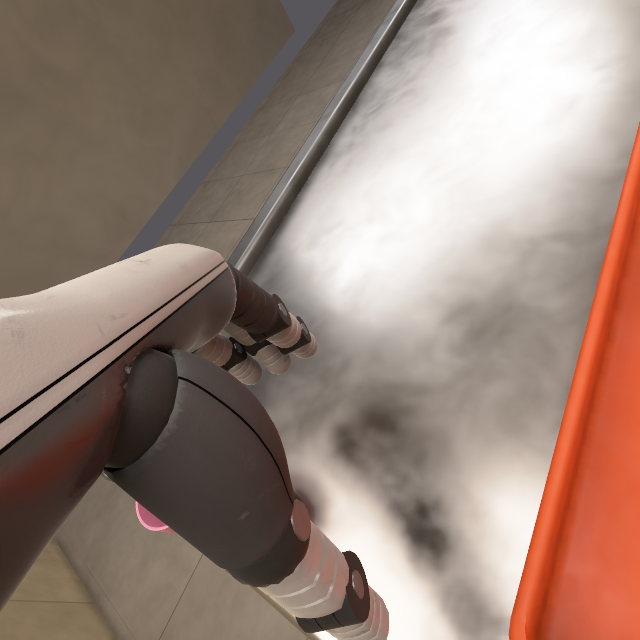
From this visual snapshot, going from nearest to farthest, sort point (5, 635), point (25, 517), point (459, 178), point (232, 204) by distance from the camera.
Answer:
point (25, 517) → point (459, 178) → point (5, 635) → point (232, 204)

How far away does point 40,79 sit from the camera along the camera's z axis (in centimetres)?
291.3

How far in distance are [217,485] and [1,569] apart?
45 millimetres

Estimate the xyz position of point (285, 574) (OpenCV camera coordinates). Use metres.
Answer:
(-0.011, 0.081, 0.122)

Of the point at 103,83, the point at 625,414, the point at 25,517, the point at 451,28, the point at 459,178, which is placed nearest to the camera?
the point at 25,517

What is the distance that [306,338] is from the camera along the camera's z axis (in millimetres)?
256

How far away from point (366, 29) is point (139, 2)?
2.01 m

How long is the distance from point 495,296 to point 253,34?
16.850ft

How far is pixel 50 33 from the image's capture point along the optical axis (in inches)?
115.13

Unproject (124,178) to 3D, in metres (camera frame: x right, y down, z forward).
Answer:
(-1.756, -1.271, 3.446)

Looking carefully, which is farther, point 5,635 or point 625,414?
point 5,635

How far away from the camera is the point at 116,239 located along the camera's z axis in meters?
3.46

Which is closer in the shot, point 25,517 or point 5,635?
point 25,517

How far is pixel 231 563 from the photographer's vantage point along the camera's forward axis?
0.374ft

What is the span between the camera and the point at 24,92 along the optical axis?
285.2cm

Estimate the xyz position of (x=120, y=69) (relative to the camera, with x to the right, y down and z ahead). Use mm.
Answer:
(-1723, -2164, 3314)

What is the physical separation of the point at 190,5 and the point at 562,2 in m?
4.42

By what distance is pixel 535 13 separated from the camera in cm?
51.9

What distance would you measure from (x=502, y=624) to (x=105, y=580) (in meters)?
1.86

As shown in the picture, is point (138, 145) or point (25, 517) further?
point (138, 145)

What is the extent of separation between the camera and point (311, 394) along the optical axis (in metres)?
0.36

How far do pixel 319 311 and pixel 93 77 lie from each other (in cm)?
388.2

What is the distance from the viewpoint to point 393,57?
26.50 inches
